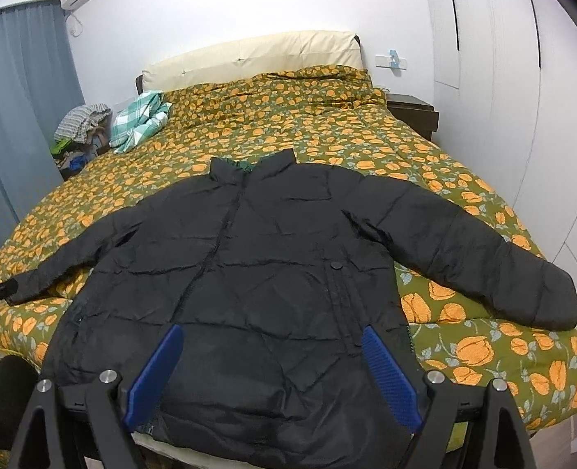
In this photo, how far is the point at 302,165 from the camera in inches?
22.50

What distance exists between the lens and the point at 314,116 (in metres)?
1.074

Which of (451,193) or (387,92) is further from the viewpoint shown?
(387,92)

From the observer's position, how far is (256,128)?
102.6 cm

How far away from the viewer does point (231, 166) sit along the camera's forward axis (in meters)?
0.597

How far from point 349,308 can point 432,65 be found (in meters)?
2.170

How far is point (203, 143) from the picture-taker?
966 mm

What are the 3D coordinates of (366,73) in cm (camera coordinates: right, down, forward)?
(51.9, -104.8, 134.0)

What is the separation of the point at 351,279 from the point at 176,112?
5.291 ft

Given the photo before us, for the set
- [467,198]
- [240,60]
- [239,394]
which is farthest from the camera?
[240,60]

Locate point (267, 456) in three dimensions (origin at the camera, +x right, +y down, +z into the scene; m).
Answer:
(-0.012, 0.167, 0.135)

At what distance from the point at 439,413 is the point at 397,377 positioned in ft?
0.075

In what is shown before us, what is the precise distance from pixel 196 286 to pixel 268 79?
1520 millimetres

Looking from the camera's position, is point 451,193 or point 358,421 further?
point 451,193

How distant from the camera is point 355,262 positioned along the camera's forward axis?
314 millimetres

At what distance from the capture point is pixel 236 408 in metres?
0.161

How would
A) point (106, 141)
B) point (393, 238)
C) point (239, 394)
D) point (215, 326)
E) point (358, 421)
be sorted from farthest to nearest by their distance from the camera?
point (106, 141) > point (393, 238) > point (215, 326) > point (239, 394) > point (358, 421)

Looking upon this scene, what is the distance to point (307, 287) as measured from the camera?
279 millimetres

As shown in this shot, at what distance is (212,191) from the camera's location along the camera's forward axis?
0.533 m

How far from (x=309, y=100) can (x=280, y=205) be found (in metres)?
0.989

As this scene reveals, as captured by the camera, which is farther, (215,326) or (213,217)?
(213,217)

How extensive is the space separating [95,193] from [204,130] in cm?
58.8

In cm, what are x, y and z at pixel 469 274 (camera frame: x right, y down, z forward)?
(26.1, 5.2, 29.1)
